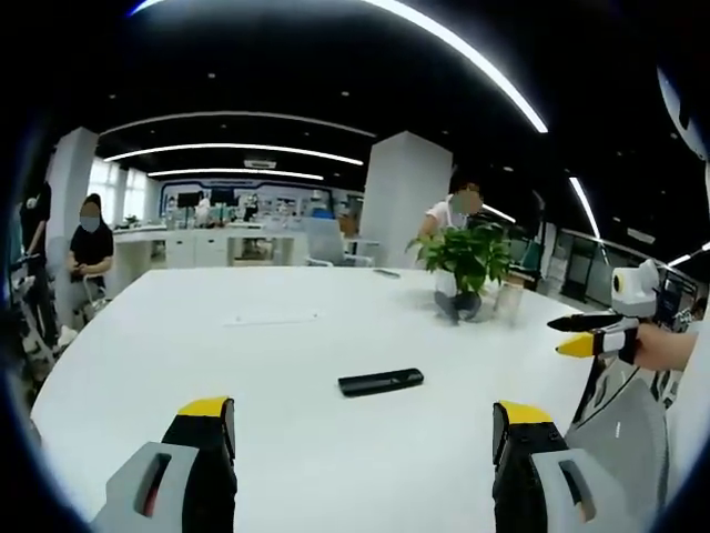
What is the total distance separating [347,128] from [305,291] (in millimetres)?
3326

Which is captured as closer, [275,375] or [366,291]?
[275,375]

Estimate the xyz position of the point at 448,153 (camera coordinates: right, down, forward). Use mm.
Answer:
(1239, -1994, 3006)

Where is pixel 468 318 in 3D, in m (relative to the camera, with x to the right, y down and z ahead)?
(0.331, 0.106, 0.710)

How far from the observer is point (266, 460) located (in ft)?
0.646

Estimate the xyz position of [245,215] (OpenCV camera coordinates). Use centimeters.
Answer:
(-260.0, -148.7, 440.0)

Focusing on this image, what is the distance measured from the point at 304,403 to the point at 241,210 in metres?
5.151

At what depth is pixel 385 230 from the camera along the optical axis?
10.225 feet

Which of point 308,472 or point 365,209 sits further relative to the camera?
point 365,209

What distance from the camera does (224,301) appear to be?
597 millimetres

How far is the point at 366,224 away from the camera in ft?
11.655

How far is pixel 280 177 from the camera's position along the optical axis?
466.0cm

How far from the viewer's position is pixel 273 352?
416 millimetres

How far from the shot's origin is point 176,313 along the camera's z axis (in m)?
0.463

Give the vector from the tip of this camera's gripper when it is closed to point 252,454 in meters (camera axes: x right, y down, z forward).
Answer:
(-0.132, 0.148, 0.074)

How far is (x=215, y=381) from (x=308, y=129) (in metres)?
3.945

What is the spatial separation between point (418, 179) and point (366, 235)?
1165 mm

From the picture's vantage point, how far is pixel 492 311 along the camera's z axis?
83.0 centimetres

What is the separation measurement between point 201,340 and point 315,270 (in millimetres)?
741

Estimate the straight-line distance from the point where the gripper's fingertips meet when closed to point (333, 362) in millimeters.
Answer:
318

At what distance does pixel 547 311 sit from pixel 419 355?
925 mm

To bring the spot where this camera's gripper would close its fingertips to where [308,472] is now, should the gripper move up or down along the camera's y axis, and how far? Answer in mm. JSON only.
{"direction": "down", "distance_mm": 158}

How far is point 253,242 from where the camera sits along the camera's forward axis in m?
4.090

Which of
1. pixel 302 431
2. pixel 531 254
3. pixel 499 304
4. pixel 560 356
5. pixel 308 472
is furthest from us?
pixel 531 254

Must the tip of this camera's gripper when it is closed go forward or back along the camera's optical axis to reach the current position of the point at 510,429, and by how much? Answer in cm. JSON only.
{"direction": "back", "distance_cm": 5.4}

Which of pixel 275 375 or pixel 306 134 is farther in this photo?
pixel 306 134

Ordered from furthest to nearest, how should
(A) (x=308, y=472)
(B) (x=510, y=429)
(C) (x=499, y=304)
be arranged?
(C) (x=499, y=304), (A) (x=308, y=472), (B) (x=510, y=429)
